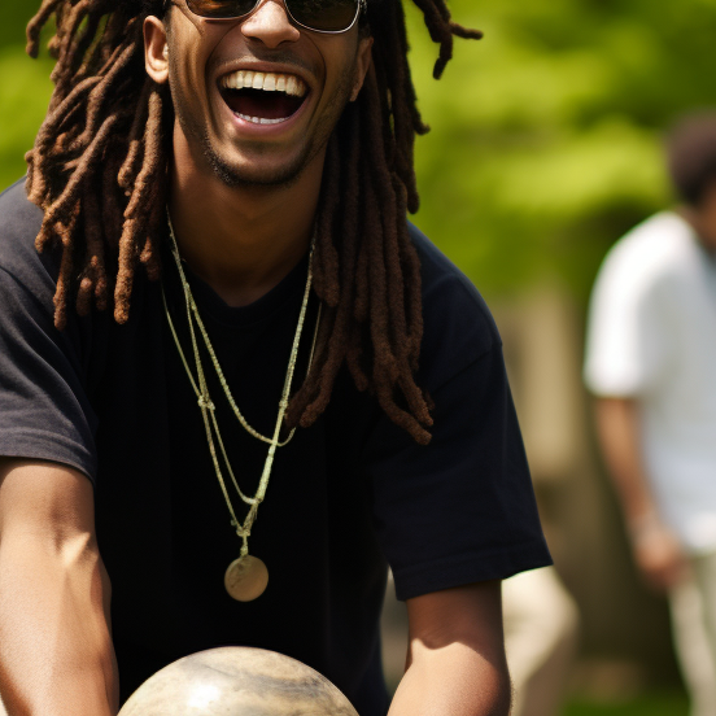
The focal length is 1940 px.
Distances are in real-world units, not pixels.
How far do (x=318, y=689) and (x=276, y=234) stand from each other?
0.98 meters

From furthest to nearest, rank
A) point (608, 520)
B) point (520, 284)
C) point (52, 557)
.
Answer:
point (608, 520)
point (520, 284)
point (52, 557)

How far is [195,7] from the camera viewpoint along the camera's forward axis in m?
3.62

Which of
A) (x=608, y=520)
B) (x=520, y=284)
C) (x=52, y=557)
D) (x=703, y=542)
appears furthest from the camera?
(x=608, y=520)

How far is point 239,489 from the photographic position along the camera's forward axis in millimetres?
3757

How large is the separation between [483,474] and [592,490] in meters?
14.0

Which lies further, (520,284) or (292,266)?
(520,284)

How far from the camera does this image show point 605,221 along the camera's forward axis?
14.4m

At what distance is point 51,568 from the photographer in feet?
11.0

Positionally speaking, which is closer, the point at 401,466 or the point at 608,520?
the point at 401,466

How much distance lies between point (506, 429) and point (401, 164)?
607mm

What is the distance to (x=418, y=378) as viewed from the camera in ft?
12.5

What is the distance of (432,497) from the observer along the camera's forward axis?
3.70m

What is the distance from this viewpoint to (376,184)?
12.9 feet

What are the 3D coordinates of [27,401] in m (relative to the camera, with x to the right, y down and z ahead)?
(-0.60, 0.08, 3.48)

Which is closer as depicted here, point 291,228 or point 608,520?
point 291,228

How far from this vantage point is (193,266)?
3.83m

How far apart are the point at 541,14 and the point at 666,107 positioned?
1019 mm

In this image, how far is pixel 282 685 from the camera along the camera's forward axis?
318 cm

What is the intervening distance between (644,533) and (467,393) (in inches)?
154

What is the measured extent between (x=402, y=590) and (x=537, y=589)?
4.64 metres

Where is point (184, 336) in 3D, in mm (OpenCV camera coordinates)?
(-339, -42, 3782)

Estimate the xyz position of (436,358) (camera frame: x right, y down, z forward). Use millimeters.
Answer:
(155, 1, 3818)
